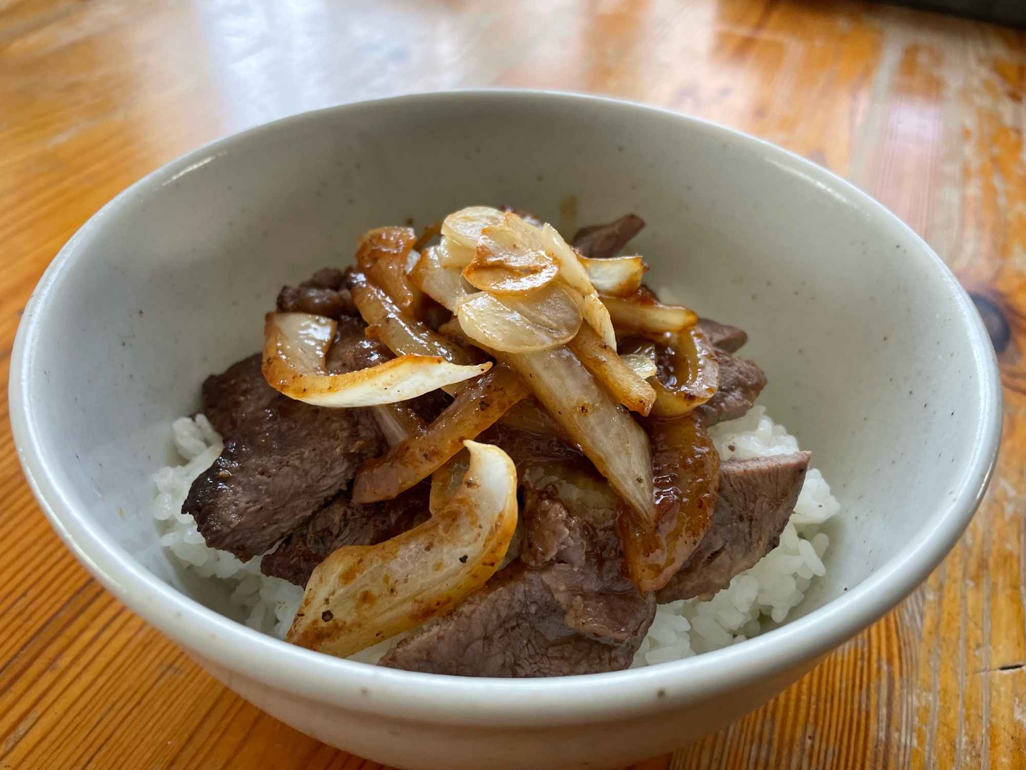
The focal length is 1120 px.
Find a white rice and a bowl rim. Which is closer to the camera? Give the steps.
White rice: pixel (671, 621), depth: about 21.3 cm
Bowl rim: pixel (504, 692), depth: about 14.7 cm
Depths: 14.7 < 21.3
Closer: bowl rim
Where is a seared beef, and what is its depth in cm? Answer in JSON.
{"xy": [526, 629], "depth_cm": 19.1}
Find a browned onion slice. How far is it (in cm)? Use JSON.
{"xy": [413, 564], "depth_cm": 18.7}
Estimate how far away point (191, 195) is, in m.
0.240
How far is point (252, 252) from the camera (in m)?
0.259
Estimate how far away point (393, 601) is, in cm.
18.7
